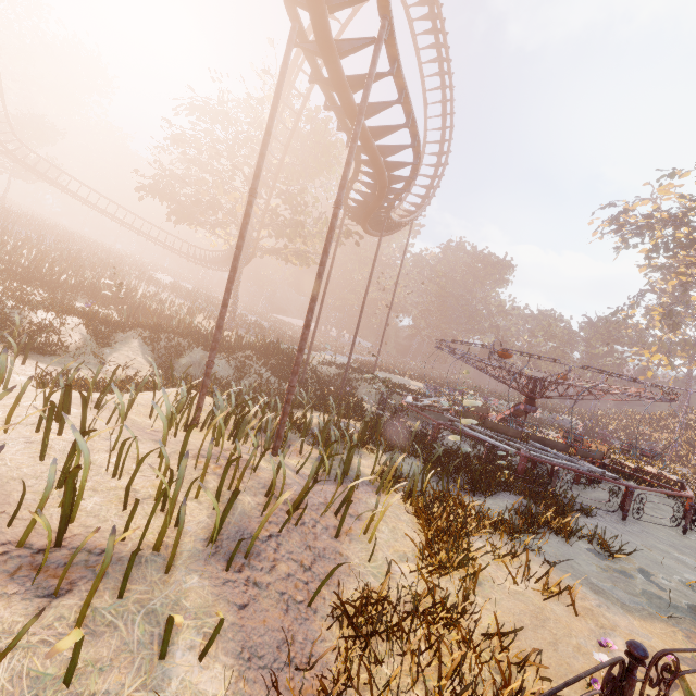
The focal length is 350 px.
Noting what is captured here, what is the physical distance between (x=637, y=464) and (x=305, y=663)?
18.4m

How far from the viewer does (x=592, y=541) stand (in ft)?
24.9

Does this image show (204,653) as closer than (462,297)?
Yes

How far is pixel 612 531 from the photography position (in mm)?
8875

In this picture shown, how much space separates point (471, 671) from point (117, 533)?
396 cm

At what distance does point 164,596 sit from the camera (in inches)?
129

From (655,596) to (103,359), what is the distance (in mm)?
15124

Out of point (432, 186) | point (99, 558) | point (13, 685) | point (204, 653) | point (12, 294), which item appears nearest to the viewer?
point (13, 685)

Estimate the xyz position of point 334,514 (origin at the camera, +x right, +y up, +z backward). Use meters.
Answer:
(-0.23, -2.87, -5.99)

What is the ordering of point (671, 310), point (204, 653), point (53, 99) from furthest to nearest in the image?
1. point (53, 99)
2. point (671, 310)
3. point (204, 653)

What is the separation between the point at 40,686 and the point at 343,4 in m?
10.1

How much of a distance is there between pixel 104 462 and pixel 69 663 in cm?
313

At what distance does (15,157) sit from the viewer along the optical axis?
31766 millimetres

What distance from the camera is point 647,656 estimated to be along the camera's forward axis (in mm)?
2996

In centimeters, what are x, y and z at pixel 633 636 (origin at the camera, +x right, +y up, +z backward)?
(398, -403, -485)

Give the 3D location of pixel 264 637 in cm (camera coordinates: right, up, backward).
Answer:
(-80, -279, -335)

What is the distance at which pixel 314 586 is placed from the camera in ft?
14.2

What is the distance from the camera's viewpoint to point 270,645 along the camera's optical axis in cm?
331

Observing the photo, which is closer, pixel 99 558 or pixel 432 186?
pixel 99 558

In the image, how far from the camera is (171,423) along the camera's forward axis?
264 inches

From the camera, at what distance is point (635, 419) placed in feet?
143

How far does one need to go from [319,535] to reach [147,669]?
2857mm

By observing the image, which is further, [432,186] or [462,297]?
[462,297]
